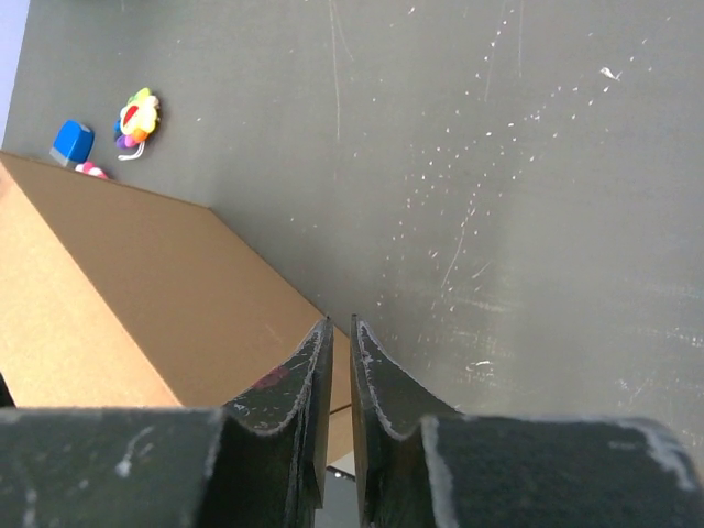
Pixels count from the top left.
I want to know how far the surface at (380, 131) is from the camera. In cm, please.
35.1 cm

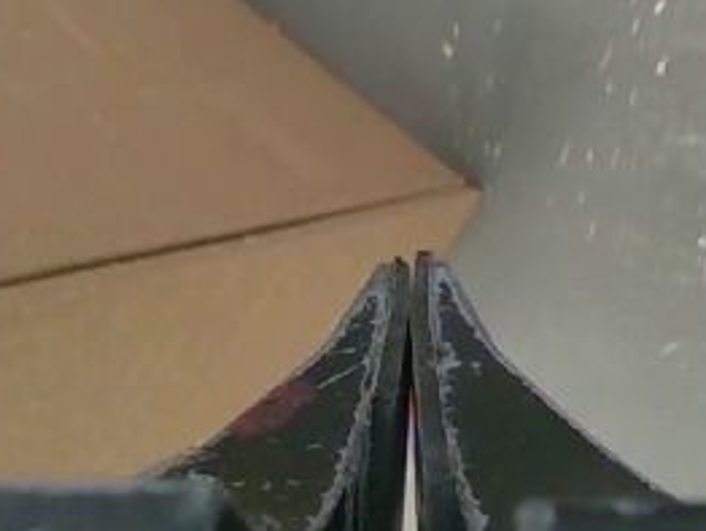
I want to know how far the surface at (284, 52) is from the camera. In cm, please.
28.5 cm

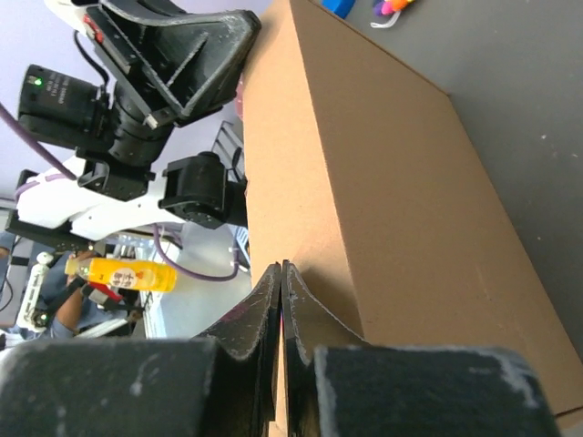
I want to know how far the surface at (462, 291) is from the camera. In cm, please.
16.9 cm

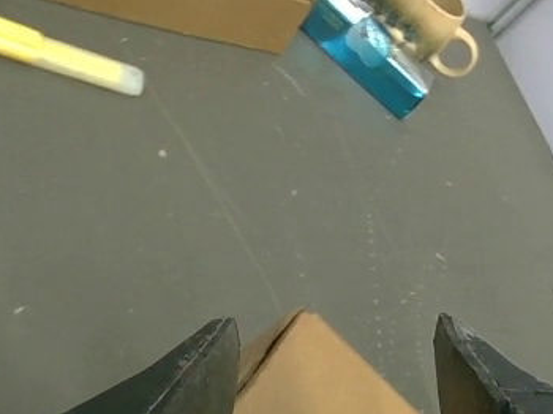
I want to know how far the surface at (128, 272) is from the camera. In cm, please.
39.8 cm

